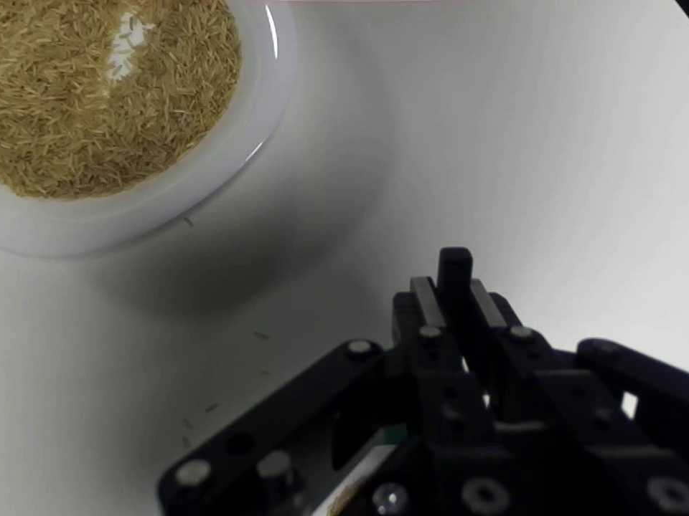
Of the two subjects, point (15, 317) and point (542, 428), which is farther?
point (15, 317)

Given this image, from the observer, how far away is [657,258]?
283 millimetres

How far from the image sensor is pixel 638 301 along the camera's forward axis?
0.281 metres

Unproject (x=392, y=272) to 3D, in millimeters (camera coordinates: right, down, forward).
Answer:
(27, 8, 281)

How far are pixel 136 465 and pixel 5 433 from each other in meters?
0.073

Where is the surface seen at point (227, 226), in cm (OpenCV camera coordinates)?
(-6.6, -1.8, 28.2)

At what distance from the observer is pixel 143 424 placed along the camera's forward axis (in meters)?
0.271

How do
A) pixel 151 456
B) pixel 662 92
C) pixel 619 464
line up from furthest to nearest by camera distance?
1. pixel 662 92
2. pixel 151 456
3. pixel 619 464

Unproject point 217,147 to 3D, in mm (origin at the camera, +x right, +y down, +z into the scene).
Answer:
(-68, -60, 265)

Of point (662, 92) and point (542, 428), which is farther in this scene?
point (662, 92)

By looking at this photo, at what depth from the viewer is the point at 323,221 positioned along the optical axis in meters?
0.283

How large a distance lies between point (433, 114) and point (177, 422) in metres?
0.228

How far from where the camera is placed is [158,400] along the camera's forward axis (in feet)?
0.893

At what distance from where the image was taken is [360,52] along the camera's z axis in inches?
11.53

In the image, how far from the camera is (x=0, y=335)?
274 millimetres

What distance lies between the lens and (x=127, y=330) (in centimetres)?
27.6

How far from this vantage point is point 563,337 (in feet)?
0.912

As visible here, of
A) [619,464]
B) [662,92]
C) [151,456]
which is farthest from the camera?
[662,92]

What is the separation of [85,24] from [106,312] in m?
0.162

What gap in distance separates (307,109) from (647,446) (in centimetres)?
25.0

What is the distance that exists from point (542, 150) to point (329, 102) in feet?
0.425

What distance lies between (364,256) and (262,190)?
7.0 centimetres

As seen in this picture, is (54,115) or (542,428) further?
(54,115)
